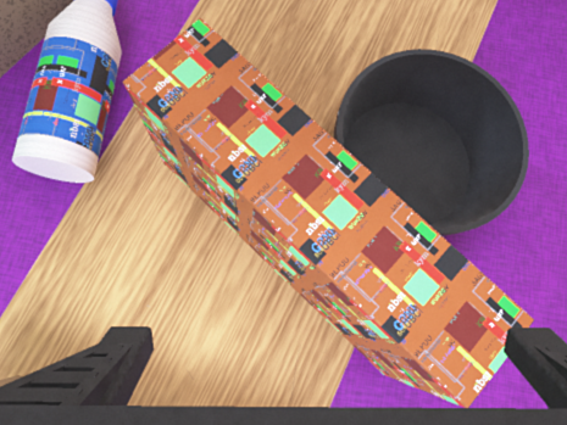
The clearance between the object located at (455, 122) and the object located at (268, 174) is 1.4 cm.
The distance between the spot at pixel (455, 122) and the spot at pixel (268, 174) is 21.4 cm.
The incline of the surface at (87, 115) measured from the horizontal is 53 deg.
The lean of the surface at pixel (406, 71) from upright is 9 deg.
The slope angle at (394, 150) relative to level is 0 deg.
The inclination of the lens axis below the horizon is 75 deg.
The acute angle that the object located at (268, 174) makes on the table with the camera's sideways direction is 43 deg.
